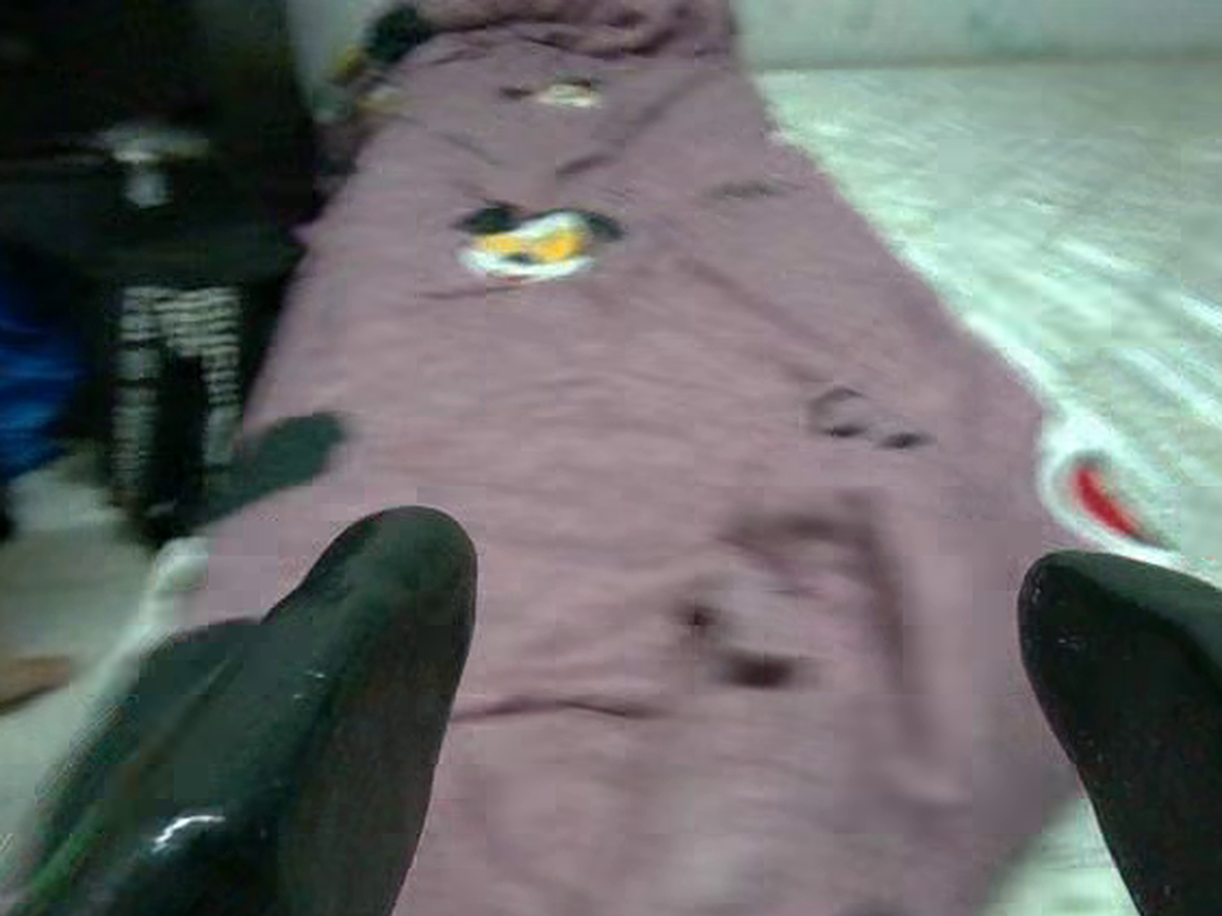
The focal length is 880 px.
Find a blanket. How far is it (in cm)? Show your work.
Pixel: (654, 500)
Endpoints: (224, 520), (1053, 520)
Span in pixels = 1053 − 224 = 829 px
Physical span ≈ 35.7 cm
Distance from the camera = focal length × physical span / span in pixels = 880 × 35.7 / 829 = 37.9 cm
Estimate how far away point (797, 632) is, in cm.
23.8
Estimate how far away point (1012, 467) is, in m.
0.395
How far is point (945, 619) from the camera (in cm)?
23.7
